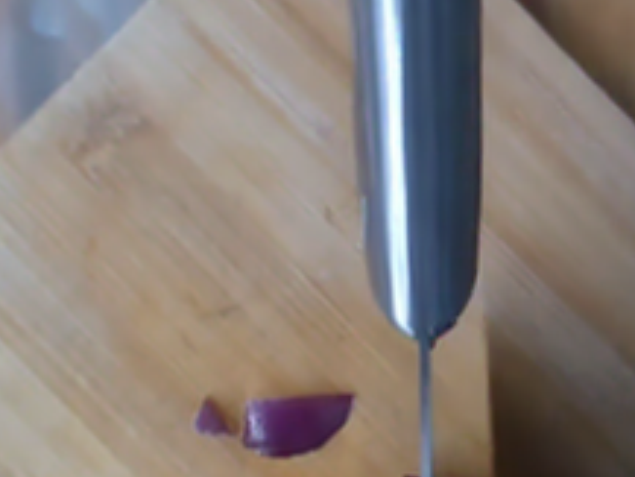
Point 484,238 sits 29.9 centimeters from the camera.
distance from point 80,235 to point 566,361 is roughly 11.5 centimeters
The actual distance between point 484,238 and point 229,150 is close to 6.2 centimeters.
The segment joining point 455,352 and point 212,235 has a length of 6.2 centimeters.
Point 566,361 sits 29.4 centimeters from the camera.
